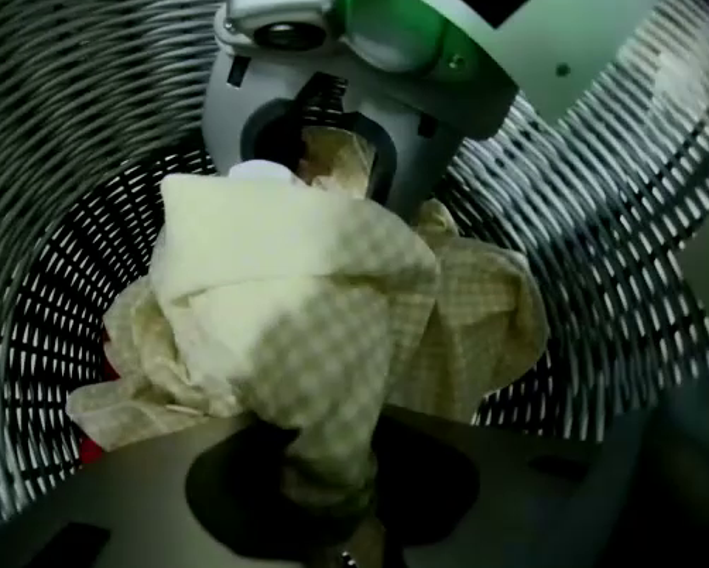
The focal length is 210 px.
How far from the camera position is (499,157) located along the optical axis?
0.432 feet

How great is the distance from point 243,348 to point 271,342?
0.01 meters

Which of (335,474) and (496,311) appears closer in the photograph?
(335,474)

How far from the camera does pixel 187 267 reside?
6.9 cm

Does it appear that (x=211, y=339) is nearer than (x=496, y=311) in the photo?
Yes

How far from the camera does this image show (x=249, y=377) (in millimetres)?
67

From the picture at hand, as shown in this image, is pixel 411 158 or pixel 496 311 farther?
pixel 496 311

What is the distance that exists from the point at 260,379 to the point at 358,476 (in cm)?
5.4

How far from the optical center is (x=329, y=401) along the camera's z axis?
67mm

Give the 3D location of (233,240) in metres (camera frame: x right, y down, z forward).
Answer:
(-0.045, -0.017, 0.071)

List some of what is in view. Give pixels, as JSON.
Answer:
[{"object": "checked cloth", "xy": [294, 298]}]

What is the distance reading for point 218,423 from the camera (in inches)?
2.18

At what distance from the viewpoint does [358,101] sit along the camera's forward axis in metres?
0.07

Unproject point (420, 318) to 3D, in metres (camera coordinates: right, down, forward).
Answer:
(0.032, 0.016, 0.101)

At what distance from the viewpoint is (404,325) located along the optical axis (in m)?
0.10

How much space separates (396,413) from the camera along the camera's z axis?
7.4 centimetres

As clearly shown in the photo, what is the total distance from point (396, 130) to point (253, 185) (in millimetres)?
59

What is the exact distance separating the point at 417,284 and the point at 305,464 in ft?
0.30
